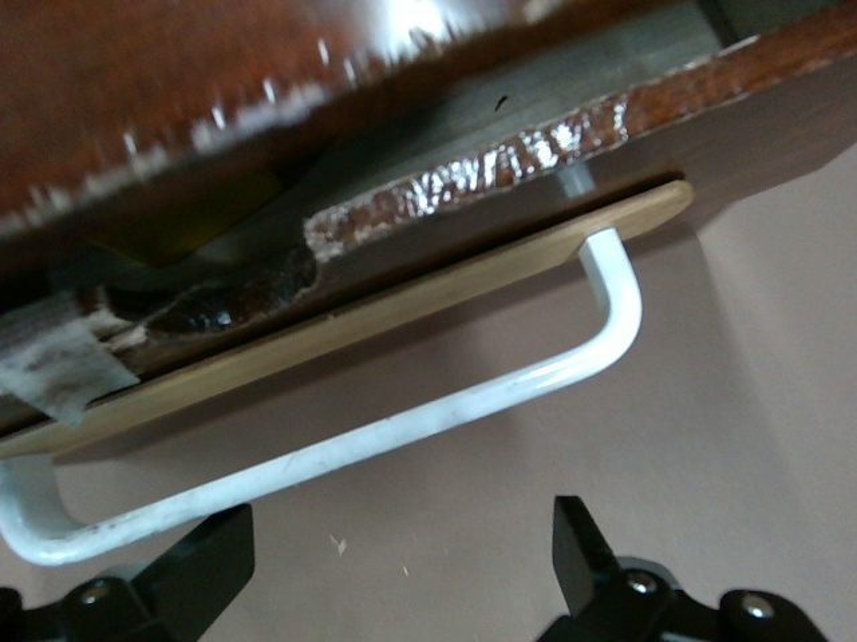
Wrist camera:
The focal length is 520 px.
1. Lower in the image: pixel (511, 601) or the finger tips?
pixel (511, 601)
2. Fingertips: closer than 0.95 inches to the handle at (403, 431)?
no
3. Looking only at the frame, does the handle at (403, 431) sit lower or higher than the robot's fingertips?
higher
